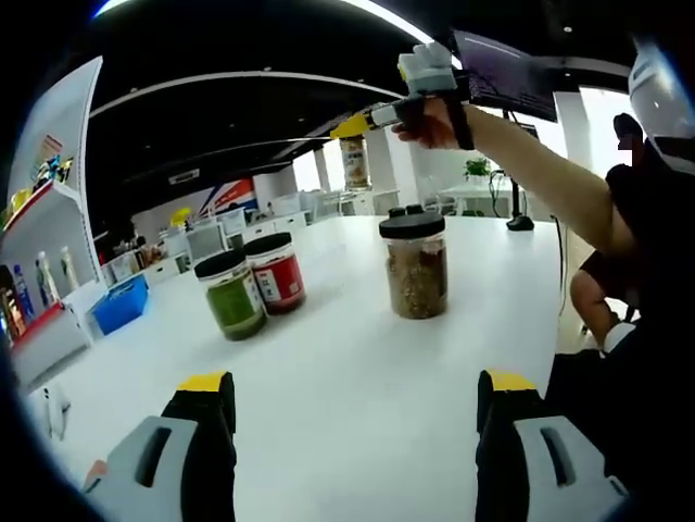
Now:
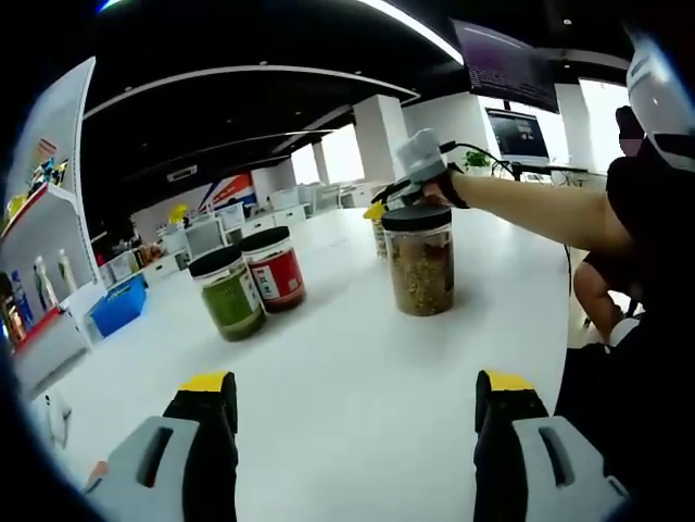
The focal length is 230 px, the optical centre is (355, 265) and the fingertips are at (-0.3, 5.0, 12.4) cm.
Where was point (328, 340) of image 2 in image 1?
[326, 341]
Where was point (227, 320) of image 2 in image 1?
[230, 320]
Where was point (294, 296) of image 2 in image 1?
[295, 299]
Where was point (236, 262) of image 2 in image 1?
[240, 265]
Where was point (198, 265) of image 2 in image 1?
[202, 267]
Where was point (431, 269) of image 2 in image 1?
[425, 274]
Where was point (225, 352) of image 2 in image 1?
[226, 352]
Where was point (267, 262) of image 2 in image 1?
[270, 266]
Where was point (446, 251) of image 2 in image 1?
[440, 258]
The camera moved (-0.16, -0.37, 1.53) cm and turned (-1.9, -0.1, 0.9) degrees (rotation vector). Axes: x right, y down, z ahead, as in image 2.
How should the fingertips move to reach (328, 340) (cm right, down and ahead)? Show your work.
Match in image 1: (326, 341)
Lens distortion: small
With the camera's turn undone = (326, 341) rotated by (1.9, 0.1, -0.9) degrees = (328, 333)
Parallax in y = 333 - 340 = -7 px, too small to triangulate
Depth by eye ≈ 26.6 cm
Right of the camera ≈ -3.3 cm
Down from the camera ≈ 9.1 cm
Offset = (right, down, depth) - fingertips = (-3.3, 9.1, 26.6) - (-0.3, 5.0, 12.4) = (-3.0, 4.1, 14.2) cm
Between the fingers? no
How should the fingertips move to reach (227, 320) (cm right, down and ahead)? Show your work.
Match in image 1: (230, 320)
Lens distortion: too large to triangulate
Depth by eye ≈ 27.7 cm
Right of the camera ≈ -17.8 cm
Down from the camera ≈ 7.6 cm
Offset = (right, down, depth) - fingertips = (-17.8, 7.6, 27.7) - (-0.3, 5.0, 12.4) = (-17.5, 2.6, 15.3) cm
Between the fingers? no
